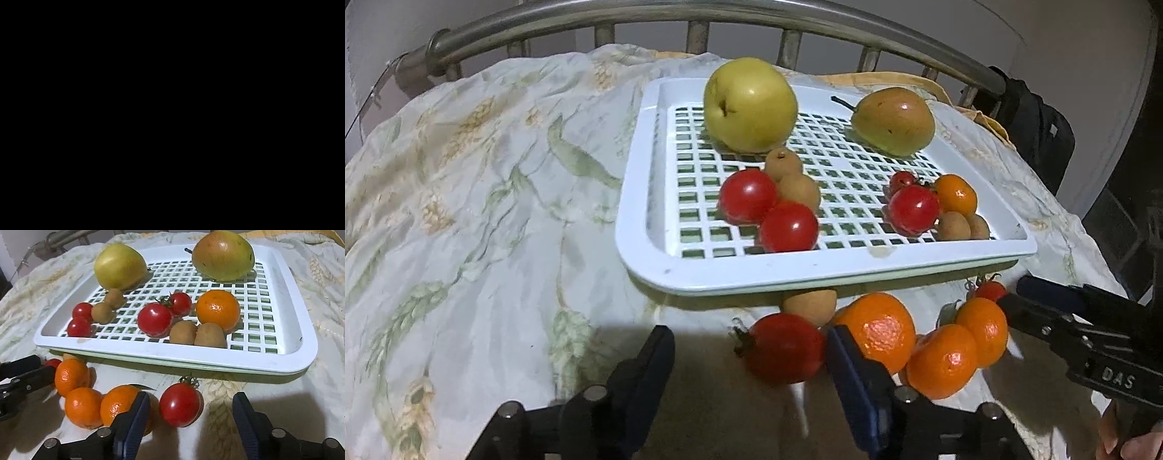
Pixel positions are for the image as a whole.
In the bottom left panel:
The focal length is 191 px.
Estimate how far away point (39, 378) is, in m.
0.139
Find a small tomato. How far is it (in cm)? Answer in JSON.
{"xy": [181, 408], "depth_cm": 12.3}
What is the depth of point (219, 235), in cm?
20.0
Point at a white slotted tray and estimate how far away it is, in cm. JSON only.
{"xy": [292, 326], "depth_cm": 15.4}
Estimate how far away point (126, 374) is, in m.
0.170
